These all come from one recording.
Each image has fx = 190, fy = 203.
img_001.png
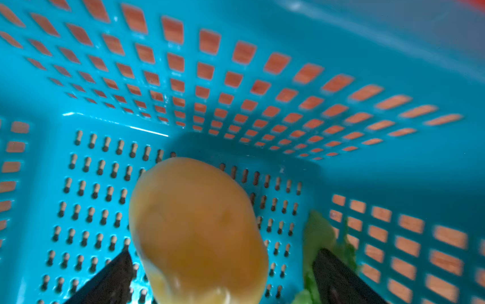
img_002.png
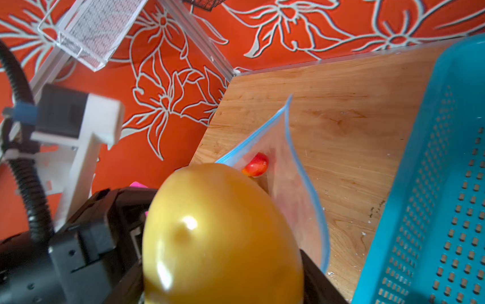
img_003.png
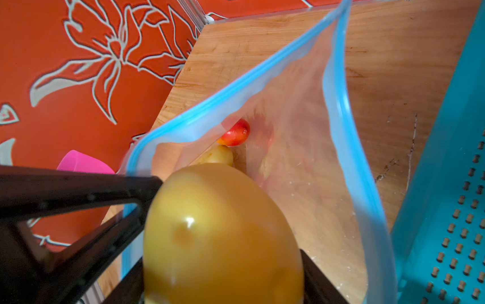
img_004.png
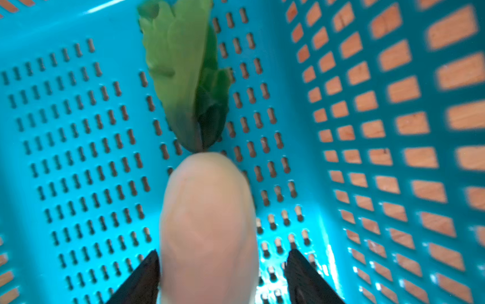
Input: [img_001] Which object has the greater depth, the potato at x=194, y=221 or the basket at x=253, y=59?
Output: potato
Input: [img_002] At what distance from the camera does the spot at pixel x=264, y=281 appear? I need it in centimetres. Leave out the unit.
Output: 6.5
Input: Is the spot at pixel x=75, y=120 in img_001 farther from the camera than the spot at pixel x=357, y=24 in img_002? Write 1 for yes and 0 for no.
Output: 0
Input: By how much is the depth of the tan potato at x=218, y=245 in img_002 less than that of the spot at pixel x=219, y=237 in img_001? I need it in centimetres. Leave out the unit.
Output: 2.7
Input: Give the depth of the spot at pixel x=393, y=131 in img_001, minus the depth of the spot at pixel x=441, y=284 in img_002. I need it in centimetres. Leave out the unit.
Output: -16.0
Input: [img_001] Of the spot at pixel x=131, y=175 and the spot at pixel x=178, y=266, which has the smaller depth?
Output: spot at pixel x=178, y=266
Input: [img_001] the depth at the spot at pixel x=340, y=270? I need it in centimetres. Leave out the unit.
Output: 8.1
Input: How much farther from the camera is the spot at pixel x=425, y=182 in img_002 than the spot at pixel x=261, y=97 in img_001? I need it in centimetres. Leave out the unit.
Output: 16.3
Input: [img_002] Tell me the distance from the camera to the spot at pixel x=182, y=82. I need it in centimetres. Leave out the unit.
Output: 65.0
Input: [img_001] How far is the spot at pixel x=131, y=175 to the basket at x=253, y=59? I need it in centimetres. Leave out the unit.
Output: 11.3
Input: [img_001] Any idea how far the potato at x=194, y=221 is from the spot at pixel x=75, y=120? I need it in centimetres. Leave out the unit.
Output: 10.4
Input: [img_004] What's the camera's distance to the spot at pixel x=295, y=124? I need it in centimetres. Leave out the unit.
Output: 12.3
